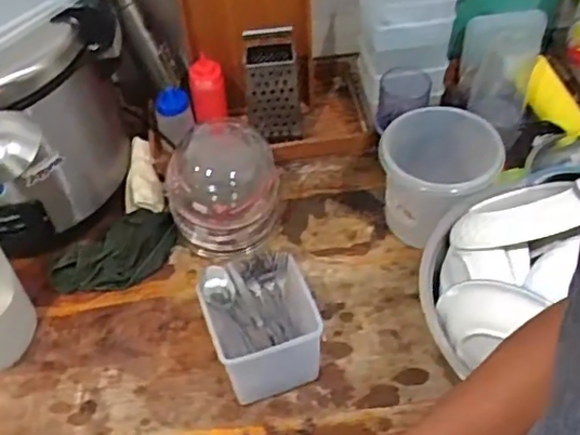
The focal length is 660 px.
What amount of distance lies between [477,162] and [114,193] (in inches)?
24.06

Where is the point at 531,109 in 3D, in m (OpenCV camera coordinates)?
(0.409, -0.182, 1.131)

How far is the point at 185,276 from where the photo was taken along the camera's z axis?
1060mm

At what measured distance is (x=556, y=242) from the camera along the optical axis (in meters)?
0.794

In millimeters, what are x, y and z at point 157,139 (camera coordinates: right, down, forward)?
(-239, -141, 1172)

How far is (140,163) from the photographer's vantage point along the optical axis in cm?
114.6

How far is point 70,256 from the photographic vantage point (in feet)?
3.403

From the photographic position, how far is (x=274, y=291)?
35.35 inches

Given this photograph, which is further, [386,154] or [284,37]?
[284,37]

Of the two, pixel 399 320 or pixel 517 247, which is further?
pixel 399 320

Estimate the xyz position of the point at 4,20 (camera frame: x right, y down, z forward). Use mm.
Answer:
(-441, -306, 998)

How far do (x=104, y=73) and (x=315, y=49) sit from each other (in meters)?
0.434

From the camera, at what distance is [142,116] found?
1292 millimetres

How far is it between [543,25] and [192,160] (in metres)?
0.726

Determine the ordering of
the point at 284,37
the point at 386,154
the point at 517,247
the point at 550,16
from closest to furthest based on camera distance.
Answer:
the point at 517,247
the point at 386,154
the point at 284,37
the point at 550,16

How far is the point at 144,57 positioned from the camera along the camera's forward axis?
46.90 inches

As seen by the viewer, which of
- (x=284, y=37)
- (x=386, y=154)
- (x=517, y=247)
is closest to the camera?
(x=517, y=247)

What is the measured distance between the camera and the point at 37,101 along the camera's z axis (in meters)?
0.931

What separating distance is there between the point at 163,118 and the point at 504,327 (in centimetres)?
69.5

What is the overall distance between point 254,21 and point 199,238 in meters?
0.507

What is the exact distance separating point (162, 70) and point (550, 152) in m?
0.688

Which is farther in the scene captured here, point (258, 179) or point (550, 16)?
point (550, 16)

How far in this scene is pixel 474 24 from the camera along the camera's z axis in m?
1.187
